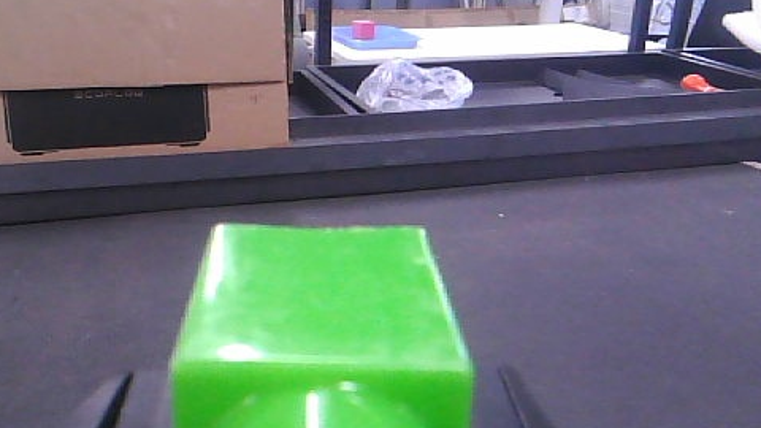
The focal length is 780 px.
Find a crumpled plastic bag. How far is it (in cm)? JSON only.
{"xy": [414, 87], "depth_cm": 178.7}
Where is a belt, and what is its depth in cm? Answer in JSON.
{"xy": [638, 265], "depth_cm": 85.9}
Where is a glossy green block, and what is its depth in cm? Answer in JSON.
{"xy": [319, 309], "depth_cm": 9.7}
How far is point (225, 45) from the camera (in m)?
0.967
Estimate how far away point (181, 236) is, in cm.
91.9
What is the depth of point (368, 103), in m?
1.755
